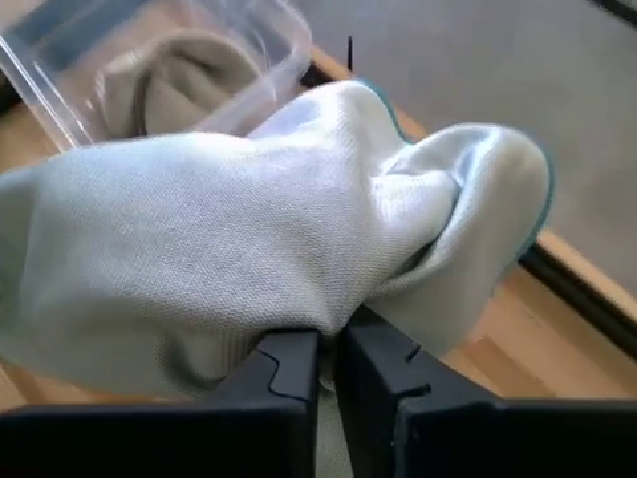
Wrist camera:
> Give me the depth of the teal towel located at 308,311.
Approximately 86 millimeters
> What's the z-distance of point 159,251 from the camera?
Approximately 95 millimeters
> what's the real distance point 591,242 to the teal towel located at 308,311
Approximately 1439 millimeters
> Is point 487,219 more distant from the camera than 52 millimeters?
Yes
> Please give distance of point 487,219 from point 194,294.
Approximately 76 millimeters
